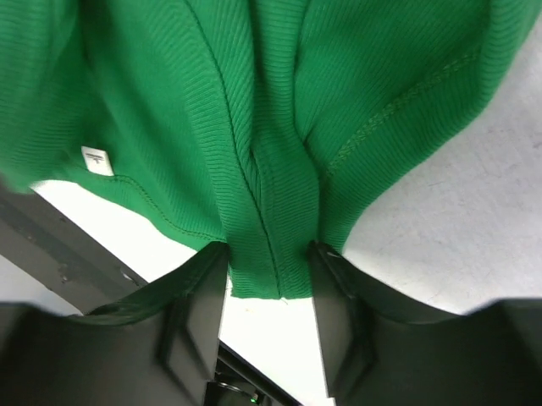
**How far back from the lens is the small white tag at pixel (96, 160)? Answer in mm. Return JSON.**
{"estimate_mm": 156}

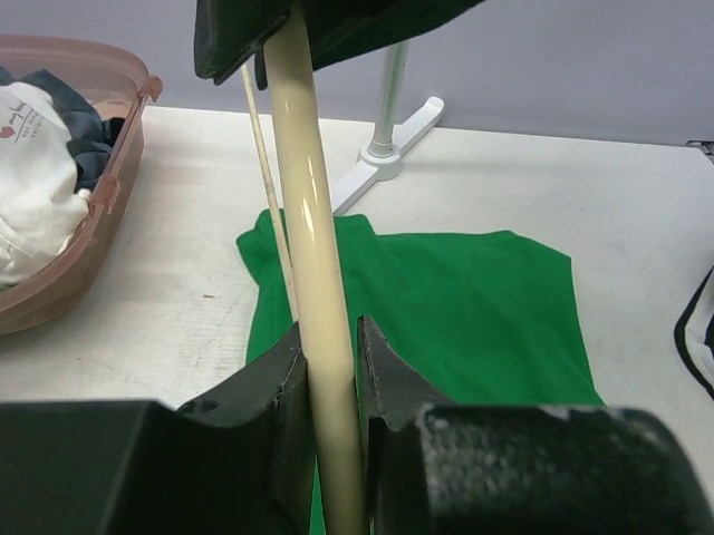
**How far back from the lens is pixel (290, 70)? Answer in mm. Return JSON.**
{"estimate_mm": 112}

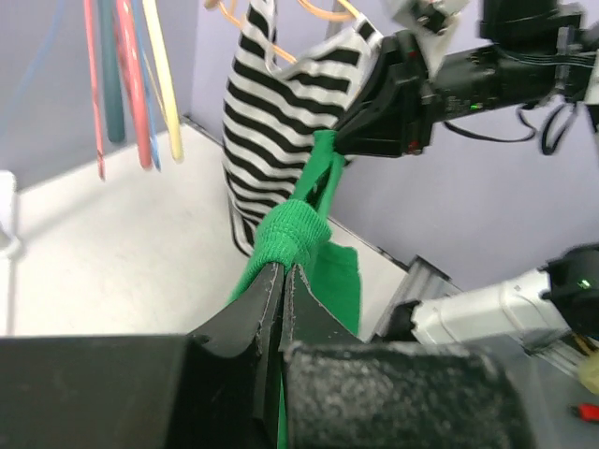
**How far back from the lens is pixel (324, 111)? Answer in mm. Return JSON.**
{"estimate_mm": 545}

